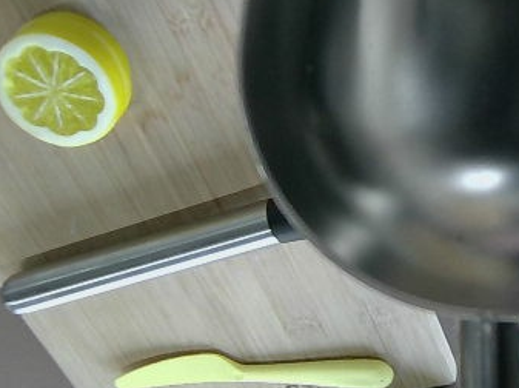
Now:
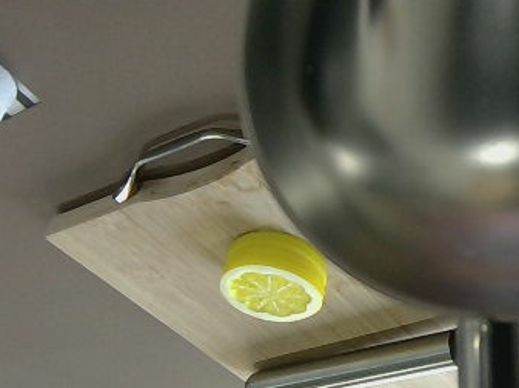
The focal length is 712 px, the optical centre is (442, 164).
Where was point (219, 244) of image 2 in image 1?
[8, 32]
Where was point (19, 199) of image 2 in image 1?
out of view
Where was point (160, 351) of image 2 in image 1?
out of view
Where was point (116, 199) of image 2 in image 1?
out of view
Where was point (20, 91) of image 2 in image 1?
out of view
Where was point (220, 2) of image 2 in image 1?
out of view
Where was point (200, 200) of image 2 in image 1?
out of view
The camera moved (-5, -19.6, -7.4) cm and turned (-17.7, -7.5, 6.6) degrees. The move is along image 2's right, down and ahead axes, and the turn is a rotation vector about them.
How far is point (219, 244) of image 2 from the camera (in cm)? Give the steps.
Match in image 1: (8, 32)
Lens distortion: small
Without the rotation = (8, 32) rotated by (17.7, 7.5, -6.6) degrees = (68, -148)
Disparity in y = -148 − 244 = -392 px
Pixels from centre = -148 − 164 = -312 px
Depth = (focal length × move down − pixels from centre × move ahead) ÷ disparity = (712 × (-19.6) − (-312) × (-7.4)) ÷ (-392) = (-13955.2 − 2308.8) ÷ (-392) = -16264 ÷ (-392) = 41.5 cm
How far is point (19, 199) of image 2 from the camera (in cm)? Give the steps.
Match in image 1: out of view, so can't triangulate
Depth by eye ≈ 42.6 cm
